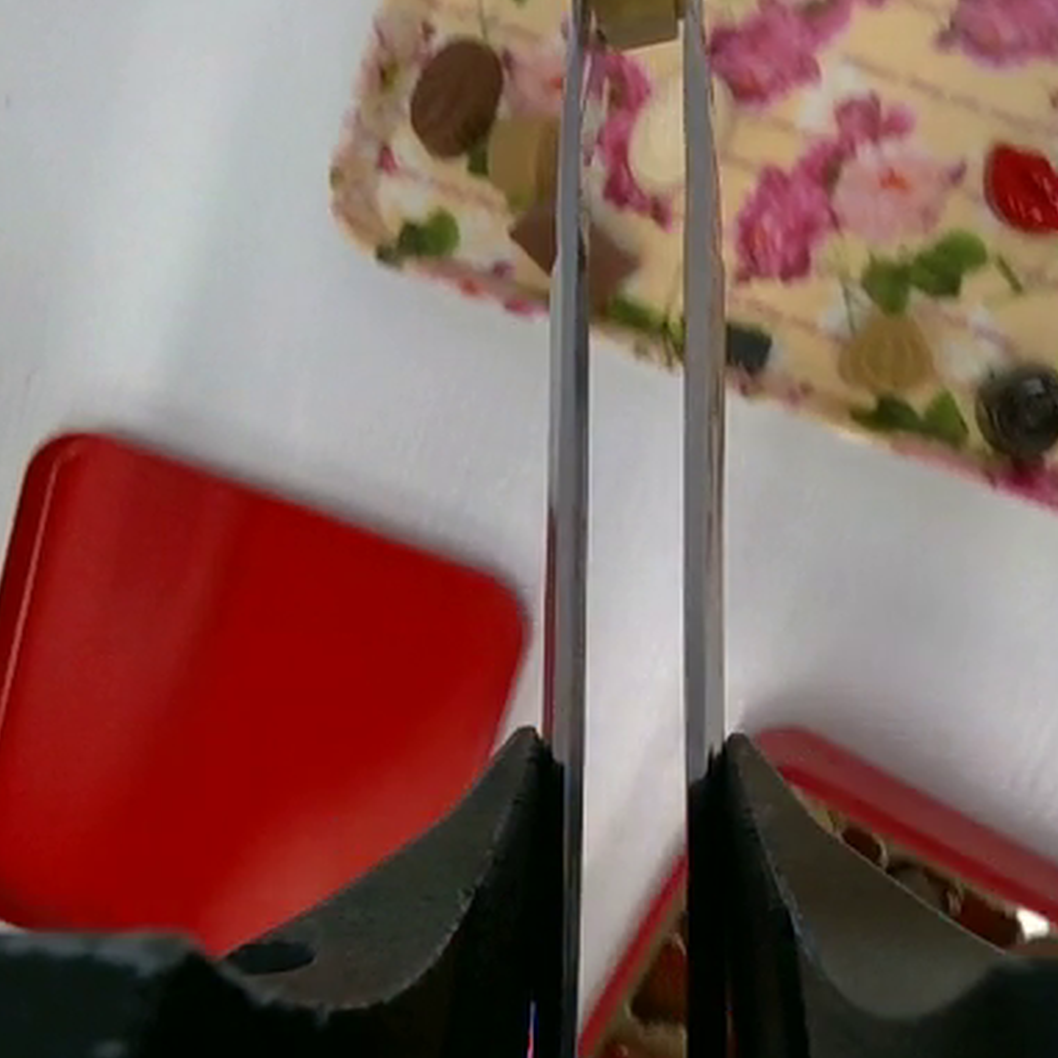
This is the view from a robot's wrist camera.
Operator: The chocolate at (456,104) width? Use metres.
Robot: To fit around the chocolate at (456,104), the fingers should spread 0.026 m.
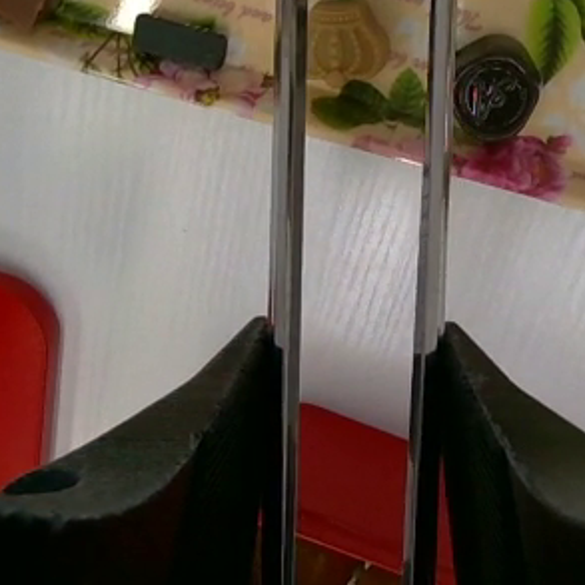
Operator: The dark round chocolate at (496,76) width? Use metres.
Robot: To fit around the dark round chocolate at (496,76), the fingers should spread 0.023 m.
